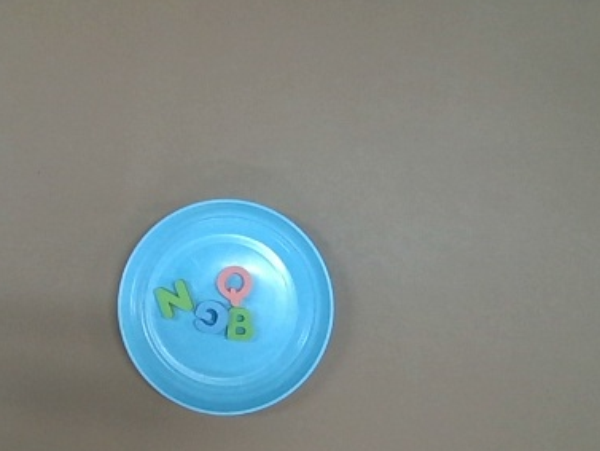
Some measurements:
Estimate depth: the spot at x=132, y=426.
564 mm.

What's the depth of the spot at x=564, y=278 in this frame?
606 mm.

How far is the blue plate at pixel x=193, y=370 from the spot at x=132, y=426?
82 mm.

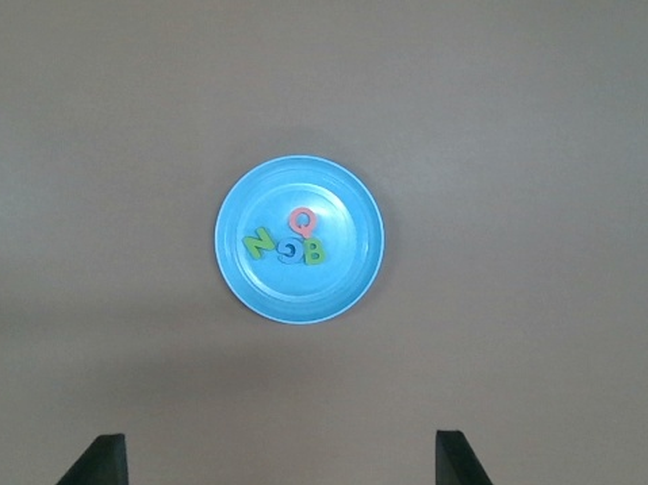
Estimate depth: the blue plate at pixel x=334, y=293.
626 mm.

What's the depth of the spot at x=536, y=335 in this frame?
641 mm.

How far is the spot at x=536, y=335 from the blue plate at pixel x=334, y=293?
253 mm.

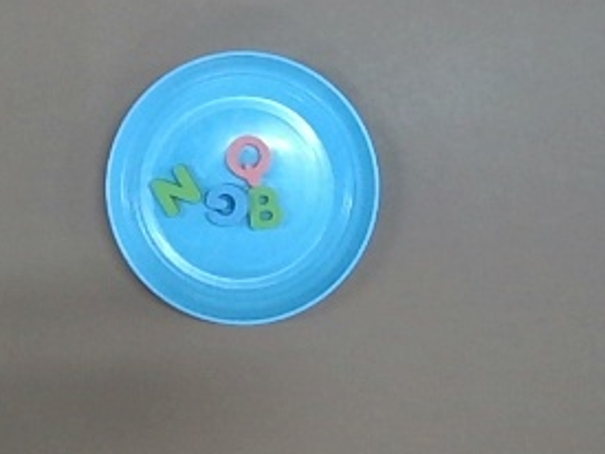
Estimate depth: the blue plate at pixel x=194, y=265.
631 mm.

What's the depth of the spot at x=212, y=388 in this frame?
647 mm.

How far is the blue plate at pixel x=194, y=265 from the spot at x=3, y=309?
150 mm.

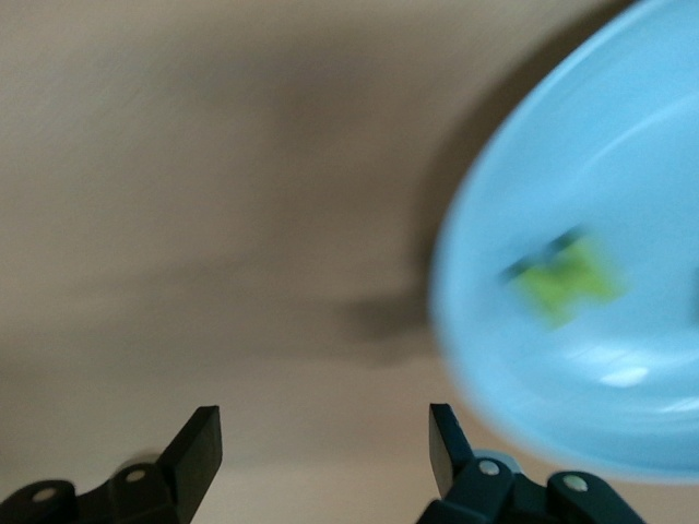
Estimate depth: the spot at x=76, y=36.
145 mm.

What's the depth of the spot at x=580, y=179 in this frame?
142 mm.

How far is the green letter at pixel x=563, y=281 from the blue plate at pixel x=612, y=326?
32 mm.

